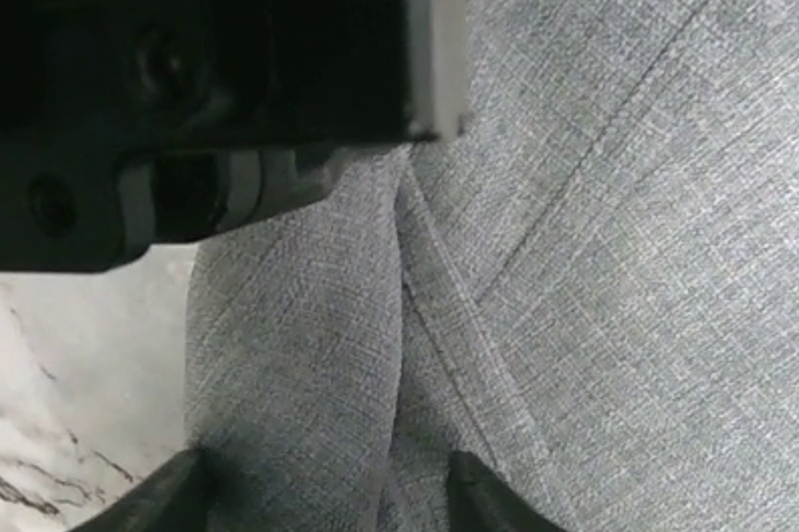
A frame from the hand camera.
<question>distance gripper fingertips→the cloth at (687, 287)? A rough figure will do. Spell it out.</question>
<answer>eight centimetres</answer>
